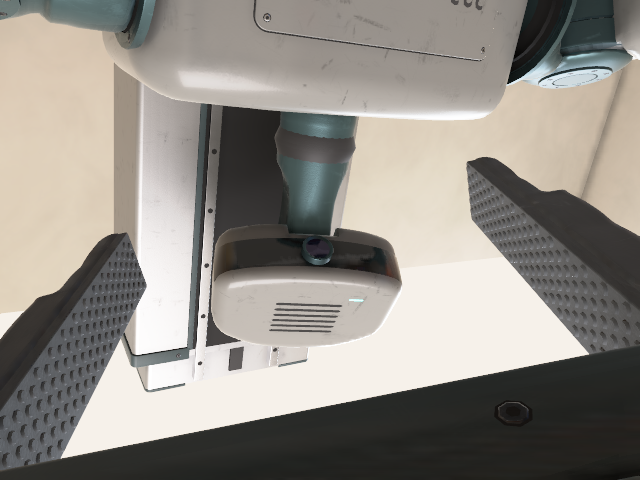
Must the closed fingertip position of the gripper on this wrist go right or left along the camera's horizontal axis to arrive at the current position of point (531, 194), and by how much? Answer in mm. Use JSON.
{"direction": "right", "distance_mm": 69}

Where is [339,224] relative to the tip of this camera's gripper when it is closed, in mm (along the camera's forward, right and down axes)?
(422, 30, -12)

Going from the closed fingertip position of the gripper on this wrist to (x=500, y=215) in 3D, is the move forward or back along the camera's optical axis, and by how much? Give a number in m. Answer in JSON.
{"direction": "back", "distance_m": 0.034}

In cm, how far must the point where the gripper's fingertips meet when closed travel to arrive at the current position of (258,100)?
15.3

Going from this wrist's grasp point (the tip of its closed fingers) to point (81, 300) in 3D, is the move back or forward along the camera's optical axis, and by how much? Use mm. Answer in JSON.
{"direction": "back", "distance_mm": 50}

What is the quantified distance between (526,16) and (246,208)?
0.310 metres

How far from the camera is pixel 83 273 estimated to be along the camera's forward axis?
17.3 cm

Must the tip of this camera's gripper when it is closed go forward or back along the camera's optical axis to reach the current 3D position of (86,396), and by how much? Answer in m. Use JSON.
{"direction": "back", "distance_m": 0.059}

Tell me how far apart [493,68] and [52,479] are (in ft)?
1.348

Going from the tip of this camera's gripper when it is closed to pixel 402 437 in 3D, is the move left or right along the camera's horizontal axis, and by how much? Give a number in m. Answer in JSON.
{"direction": "right", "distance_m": 0.018}

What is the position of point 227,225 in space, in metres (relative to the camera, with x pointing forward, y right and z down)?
(0.560, -0.095, -0.015)

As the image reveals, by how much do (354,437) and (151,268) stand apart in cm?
49.6

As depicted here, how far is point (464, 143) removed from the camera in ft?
5.854

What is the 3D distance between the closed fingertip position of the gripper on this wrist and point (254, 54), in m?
0.152

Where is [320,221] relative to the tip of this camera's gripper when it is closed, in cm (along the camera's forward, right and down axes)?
(23.0, 0.7, -0.9)

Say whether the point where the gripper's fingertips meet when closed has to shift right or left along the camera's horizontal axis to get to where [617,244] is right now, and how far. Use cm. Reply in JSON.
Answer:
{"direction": "right", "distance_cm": 7.5}

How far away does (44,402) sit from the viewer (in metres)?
0.129

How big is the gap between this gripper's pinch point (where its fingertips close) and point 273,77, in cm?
15.1

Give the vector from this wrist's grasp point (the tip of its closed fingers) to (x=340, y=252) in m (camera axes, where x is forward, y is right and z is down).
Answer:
(0.210, 0.023, 0.015)

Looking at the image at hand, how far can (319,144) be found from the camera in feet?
1.352
